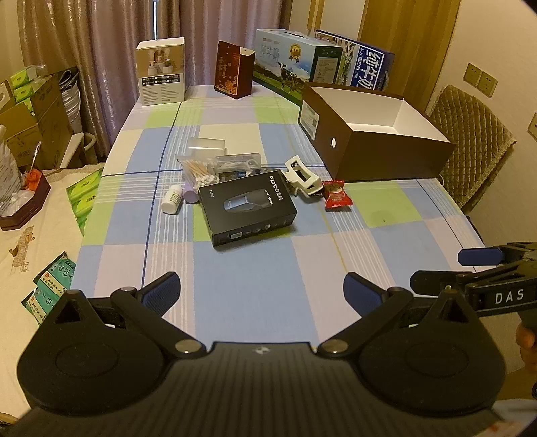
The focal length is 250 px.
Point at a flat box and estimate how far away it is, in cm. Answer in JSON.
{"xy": [247, 207], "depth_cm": 34.7}
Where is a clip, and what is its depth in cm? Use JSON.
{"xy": [301, 175], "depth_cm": 44.8}
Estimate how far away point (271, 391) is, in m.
0.04
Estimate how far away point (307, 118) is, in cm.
57.2
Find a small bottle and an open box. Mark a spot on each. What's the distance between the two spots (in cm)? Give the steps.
Small bottle: at (172, 198), depth ≈ 38.1 cm
Open box: at (376, 134), depth ≈ 41.2 cm
Difference across the image ≈ 37.3 cm
Depth difference = 41.2 - 38.1 = 3.1 cm
Total distance = √(difference across the image² + depth difference²) = √(37.3² + 3.1²) = 37.4 cm
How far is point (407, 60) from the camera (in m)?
0.78
